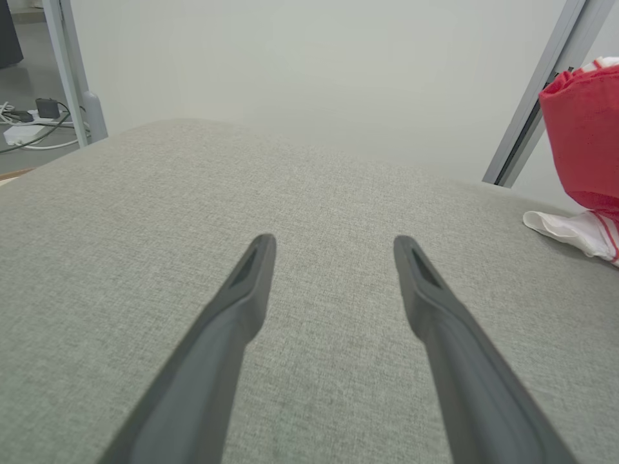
The camera's distance to pixel (278, 319) comes out to 194 mm.
distance from pixel (371, 438) to pixel (367, 60) is roughly 647 mm
The estimated depth of pixel (247, 50) from the camera is 672 mm.
The actual distance between pixel (278, 319) and pixel (122, 232) is close to 140 mm.
Along the camera's viewing axis, pixel (367, 60) is 610 mm out.
